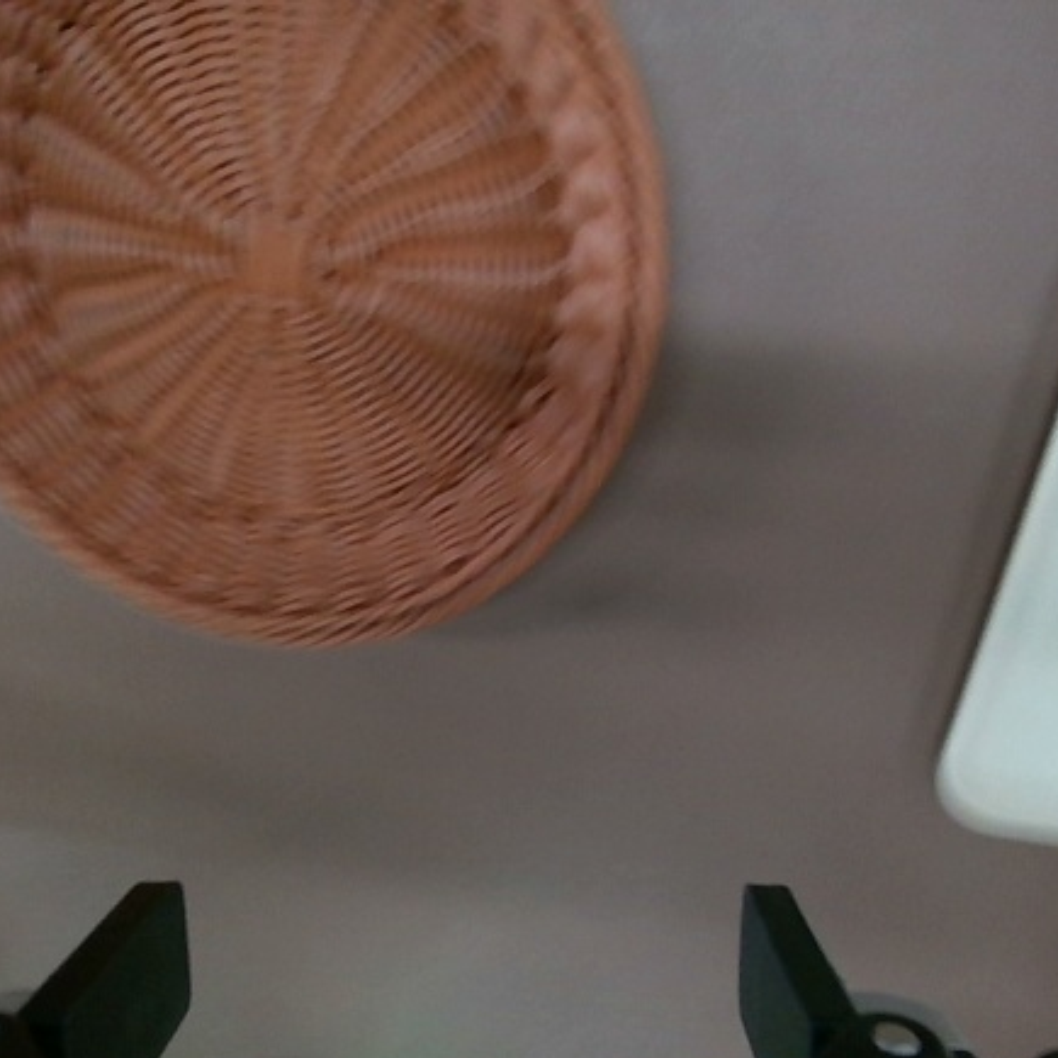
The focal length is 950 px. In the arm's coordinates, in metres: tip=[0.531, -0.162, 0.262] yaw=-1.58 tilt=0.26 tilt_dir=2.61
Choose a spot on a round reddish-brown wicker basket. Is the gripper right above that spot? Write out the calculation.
Round reddish-brown wicker basket: pixel (273, 290)
Where the gripper would land: (588, 490)
Offset right in the picture ≈ -0.128 m
Offset up in the picture ≈ 0.081 m
Picture right, in the arm's axes = (cos(yaw), sin(yaw)) = (cos(-1.58), sin(-1.58)) = (-0.009, -1.000)
Picture up, in the arm's axes = (-sin(yaw), cos(yaw)) = (1.000, -0.009)
Move = offset right * picture right + offset up * picture up = -0.128 * (-0.009, -1.000) + 0.081 * (1.000, -0.009) = (0.082, 0.127) m
Goal = tip + move = (0.531, -0.162) + (0.082, 0.127) = (0.613, -0.035) m
Length of the move = sqrt(0.082^2 + 0.127^2) = 0.151 m
Lined up (within 0.02 m)? 0.151 >= 0.02, so no
